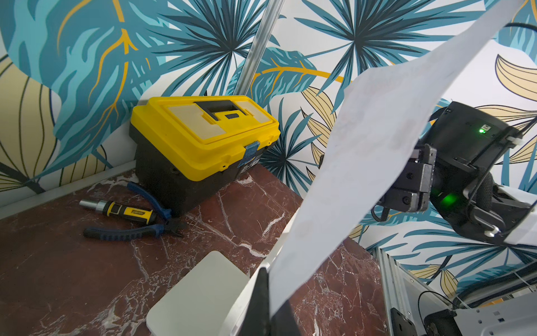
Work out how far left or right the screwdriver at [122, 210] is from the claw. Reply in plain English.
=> It comes to 26 cm left.
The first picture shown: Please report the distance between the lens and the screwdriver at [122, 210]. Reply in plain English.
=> Looks like 33 cm.
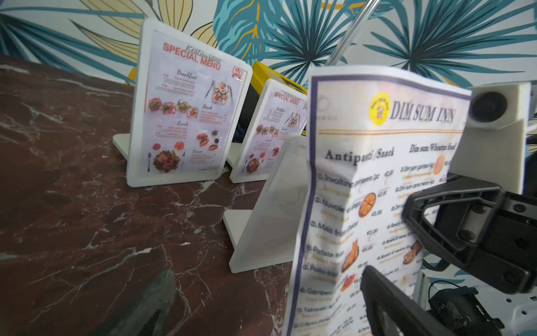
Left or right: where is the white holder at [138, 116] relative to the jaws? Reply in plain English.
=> Looks like left.
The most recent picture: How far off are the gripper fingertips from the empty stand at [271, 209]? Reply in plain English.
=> I estimate 17 cm.
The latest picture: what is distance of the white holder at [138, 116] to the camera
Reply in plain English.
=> Around 25 cm.
